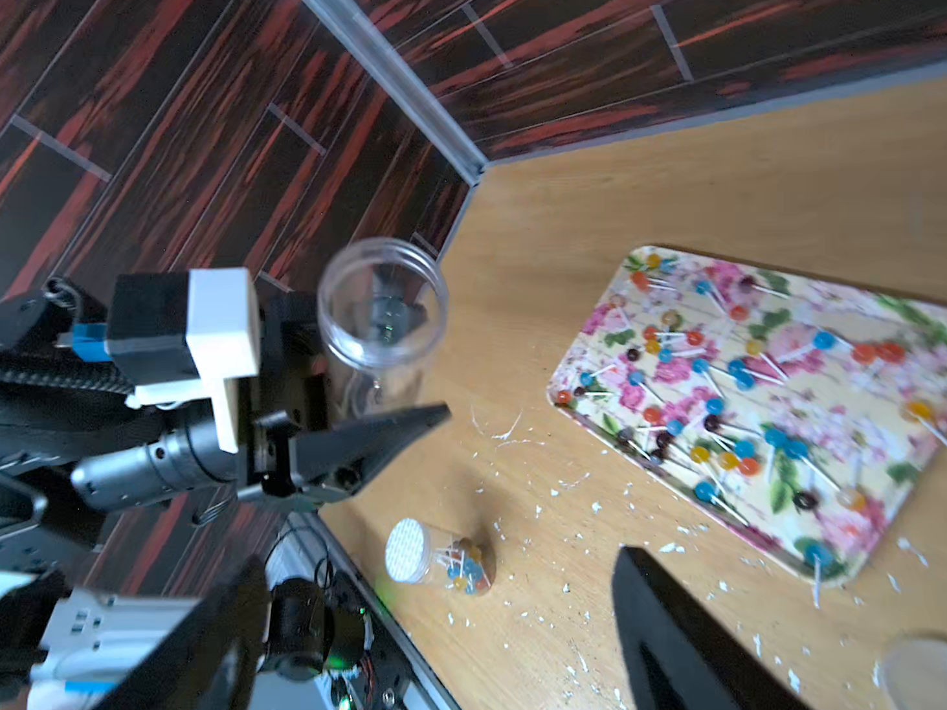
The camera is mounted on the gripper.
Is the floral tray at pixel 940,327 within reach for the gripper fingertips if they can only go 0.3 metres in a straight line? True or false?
false

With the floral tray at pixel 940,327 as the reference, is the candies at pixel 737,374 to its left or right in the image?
left

